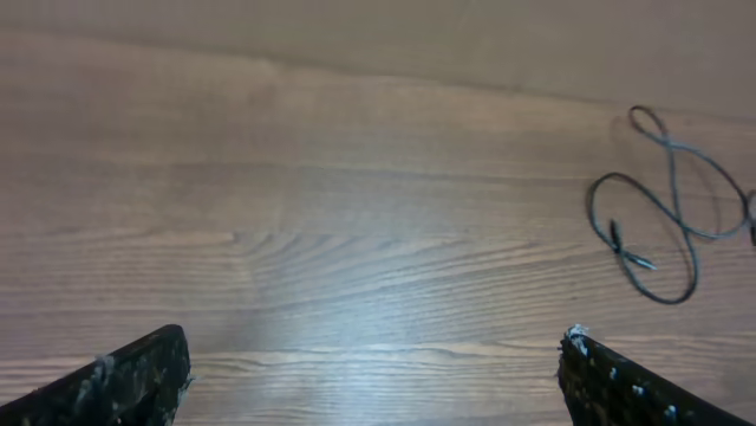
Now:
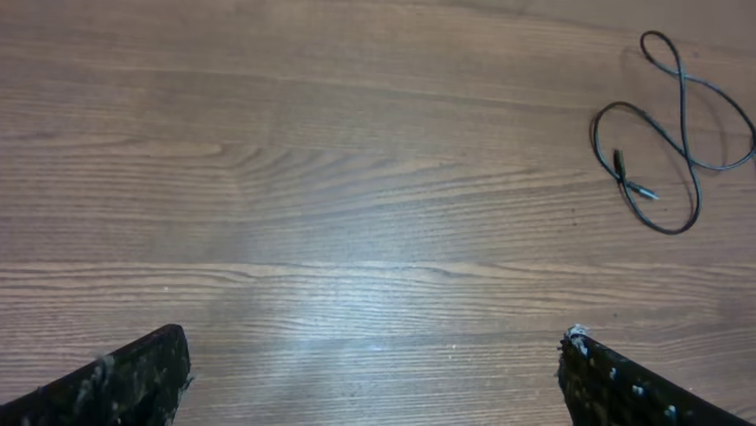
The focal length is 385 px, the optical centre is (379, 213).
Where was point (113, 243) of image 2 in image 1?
[131, 335]
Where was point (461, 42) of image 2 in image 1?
[460, 120]
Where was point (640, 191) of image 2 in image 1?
[638, 261]
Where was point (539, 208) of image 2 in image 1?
[540, 283]
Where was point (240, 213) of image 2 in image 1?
[252, 300]
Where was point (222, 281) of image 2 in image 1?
[235, 370]
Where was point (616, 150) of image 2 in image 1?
[612, 220]
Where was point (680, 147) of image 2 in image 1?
[674, 214]
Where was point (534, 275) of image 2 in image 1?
[537, 352]
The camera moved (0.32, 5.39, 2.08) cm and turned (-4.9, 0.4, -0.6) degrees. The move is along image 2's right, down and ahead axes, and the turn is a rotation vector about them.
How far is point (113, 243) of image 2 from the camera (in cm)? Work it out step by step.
In image 1: (131, 335)
Lens distortion: small
Corrected for the turn = (131, 335) rotated by (4.9, -0.4, 0.6) degrees = (132, 298)
Disparity in y = 298 - 243 = 55 px
Pixels from centre = 298 - 213 = 85 px
Depth = (focal length · move down - pixels from centre · move ahead) / disparity = (385 · 5.39 - 85 · 2.08) / 55 = (2075.15 - 176.8) / 55 = 1898.35 / 55 = 34.5 cm
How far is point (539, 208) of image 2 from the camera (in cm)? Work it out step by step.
In image 1: (540, 283)
Lens distortion: small
Corrected for the turn = (540, 283) rotated by (4.9, -0.4, 0.6) degrees = (534, 251)
Disparity in y = 251 - 208 = 43 px
Pixels from centre = 251 - 213 = 38 px
Depth = (focal length · move down - pixels from centre · move ahead) / disparity = (385 · 5.39 - 38 · 2.08) / 43 = (2075.15 - 79.04) / 43 = 1996.11 / 43 = 46.4 cm
